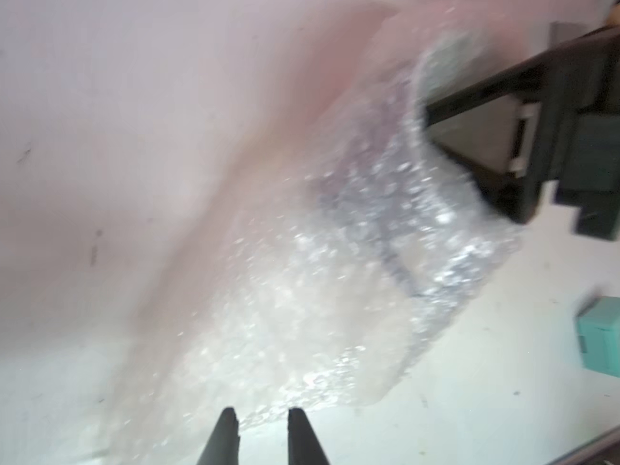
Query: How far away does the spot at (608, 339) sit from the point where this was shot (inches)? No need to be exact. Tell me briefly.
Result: 14 inches from the camera.
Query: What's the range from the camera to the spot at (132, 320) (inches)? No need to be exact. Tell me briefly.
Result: Looks like 6 inches.
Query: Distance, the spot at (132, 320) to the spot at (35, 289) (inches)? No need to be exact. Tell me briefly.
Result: Roughly 2 inches in a straight line.
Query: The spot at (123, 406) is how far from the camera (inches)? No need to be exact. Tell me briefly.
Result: About 6 inches from the camera.
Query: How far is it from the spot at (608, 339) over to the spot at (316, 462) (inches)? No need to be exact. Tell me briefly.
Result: About 16 inches, straight-line.
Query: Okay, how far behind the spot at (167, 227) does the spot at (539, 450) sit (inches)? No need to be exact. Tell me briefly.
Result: Roughly 7 inches farther from the camera.
